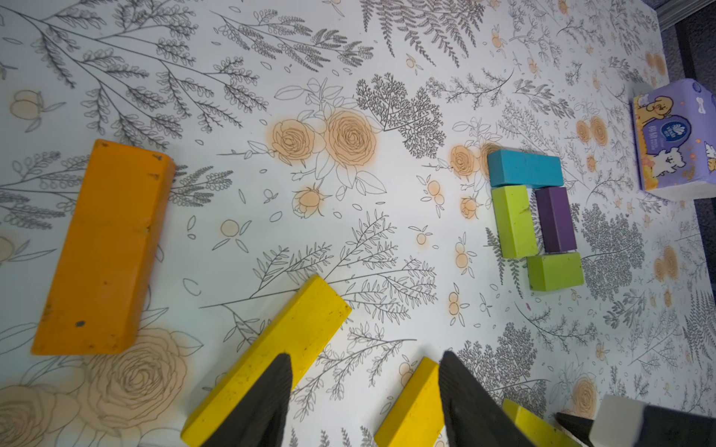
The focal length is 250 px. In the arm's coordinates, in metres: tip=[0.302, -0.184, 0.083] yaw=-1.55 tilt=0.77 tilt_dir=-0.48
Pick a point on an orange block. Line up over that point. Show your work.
Orange block: at (104, 248)
Spot straight below the gripper: (322, 334)
Error right in the picture: about -0.100 m
Error up in the picture: about 0.042 m
Picture right, in the arm's axes = (cos(yaw), sin(yaw)) = (cos(-1.55), sin(-1.55)) = (0.021, -1.000)
Picture up, in the arm's axes = (-sin(yaw), cos(yaw)) = (1.000, 0.021)
Move = error right * picture right + error up * picture up = -0.100 * (0.021, -1.000) + 0.042 * (1.000, 0.021) = (0.040, 0.101) m
New position = tip + move = (0.302, -0.184) + (0.040, 0.101) = (0.342, -0.083) m
Distance to move = sqrt(0.040^2 + 0.101^2) = 0.109 m
Lined up before moving (within 0.02 m)? 0.109 >= 0.02, so no
